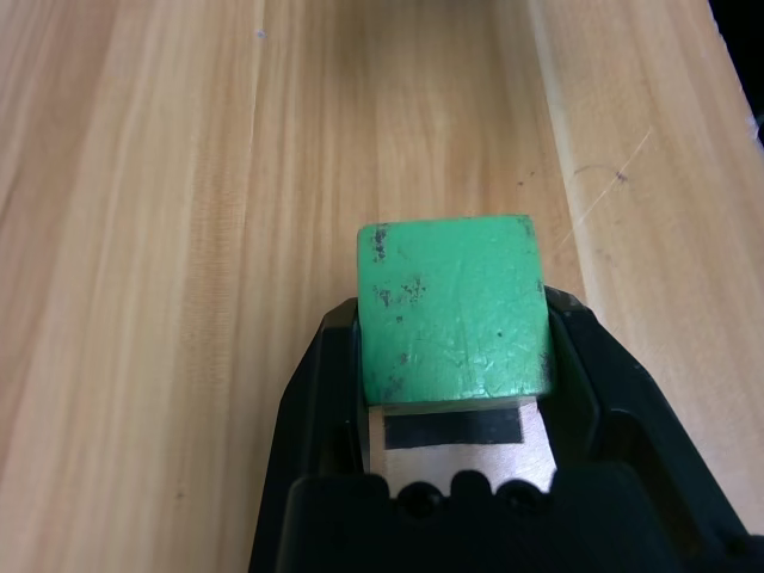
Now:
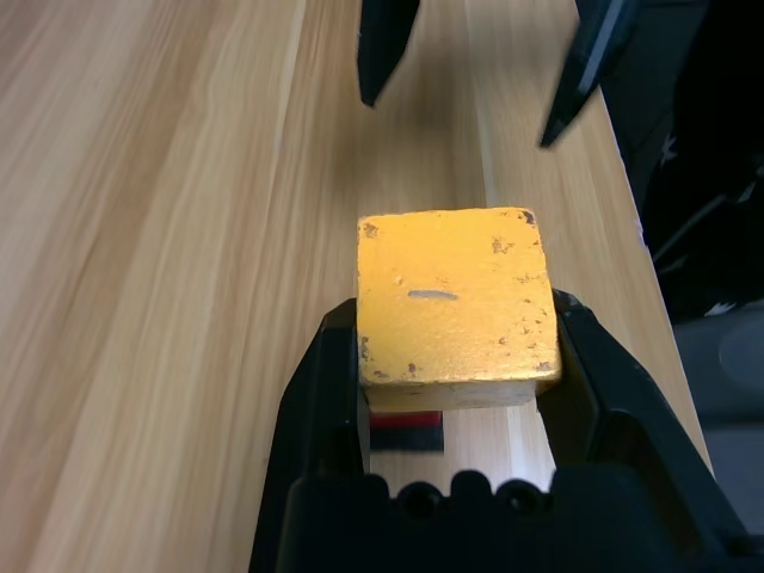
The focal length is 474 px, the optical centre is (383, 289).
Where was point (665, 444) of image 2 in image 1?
on the gripper
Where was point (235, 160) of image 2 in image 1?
[203, 55]
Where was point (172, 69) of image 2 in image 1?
out of view
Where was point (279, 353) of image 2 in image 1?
[287, 315]
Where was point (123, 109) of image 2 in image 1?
out of view
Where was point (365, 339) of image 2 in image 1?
moved
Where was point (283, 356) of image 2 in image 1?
[292, 318]
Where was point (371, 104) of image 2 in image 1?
out of view
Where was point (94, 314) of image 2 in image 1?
[25, 272]
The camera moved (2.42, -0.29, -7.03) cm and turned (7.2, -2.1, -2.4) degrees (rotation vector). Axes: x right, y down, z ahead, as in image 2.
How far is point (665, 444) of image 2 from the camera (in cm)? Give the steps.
In image 1: it moves with the camera, so can't triangulate
Depth ~ 7.2 cm
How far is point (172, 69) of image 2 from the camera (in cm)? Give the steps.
In image 1: out of view, so can't triangulate
Depth ~ 36.9 cm
